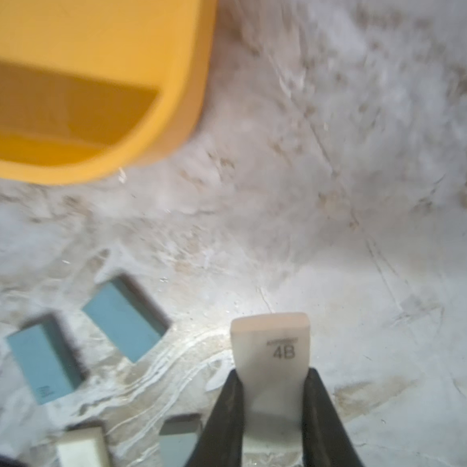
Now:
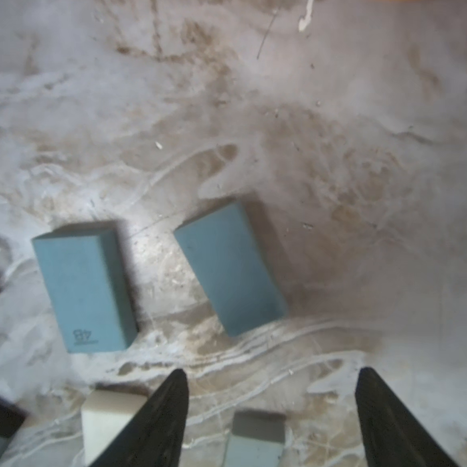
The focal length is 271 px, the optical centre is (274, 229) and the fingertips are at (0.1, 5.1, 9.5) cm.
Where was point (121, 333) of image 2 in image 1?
[68, 382]
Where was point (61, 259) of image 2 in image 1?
[22, 344]
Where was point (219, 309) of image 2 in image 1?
[121, 347]
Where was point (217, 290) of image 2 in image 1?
[115, 335]
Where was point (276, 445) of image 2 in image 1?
[192, 434]
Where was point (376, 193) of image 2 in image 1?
[195, 249]
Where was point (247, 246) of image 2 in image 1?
[124, 303]
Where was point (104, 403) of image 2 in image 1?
[72, 437]
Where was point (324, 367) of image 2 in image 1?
[211, 368]
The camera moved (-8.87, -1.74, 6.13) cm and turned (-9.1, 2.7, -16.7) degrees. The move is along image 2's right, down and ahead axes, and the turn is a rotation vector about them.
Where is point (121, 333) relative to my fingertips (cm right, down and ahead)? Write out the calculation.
Same point in image 1: (68, 382)
Lens distortion: small
Without the rotation = (68, 382) rotated by (9.1, -2.7, 16.7) degrees = (31, 271)
Shift in x = 31 - 121 = -90 px
Pixels from centre = 31 - 274 = -243 px
Depth = (focal length * move right - pixels from centre * move ahead) / shift = (271 * (-8.87) - (-243) * 6.13) / (-90) = (-2403.77 - (-1489.59)) / (-90) = -914.18 / (-90) = 10.2 cm
Right of the camera ≈ -5.8 cm
Down from the camera ≈ 3.6 cm
Offset = (right, down, depth) - fingertips = (-5.8, 3.6, 10.2) - (0.1, 5.1, 9.5) = (-5.9, -1.5, 0.7) cm
Between the fingers? no
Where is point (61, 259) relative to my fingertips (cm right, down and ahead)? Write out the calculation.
Same point in image 1: (22, 344)
Lens distortion: small
Without the rotation = (22, 344) rotated by (9.1, -2.7, 16.7) degrees = (-11, 222)
Shift in x = -11 - 61 = -72 px
Pixels from centre = -11 - 274 = -285 px
Depth = (focal length * move right - pixels from centre * move ahead) / shift = (271 * (-8.87) - (-285) * 6.13) / (-72) = (-2403.77 - (-1747.05)) / (-72) = -656.72 / (-72) = 9.1 cm
Right of the camera = (x - centre x) * depth / focal length = (61 - 274) * 9.1 / 271 = -7.2 cm
Down from the camera = (y - centre y) * depth / focal length = (259 - 229) * 9.1 / 271 = 1.0 cm
Offset = (right, down, depth) - fingertips = (-7.2, 1.0, 9.1) - (0.1, 5.1, 9.5) = (-7.3, -4.1, -0.4) cm
Between the fingers? no
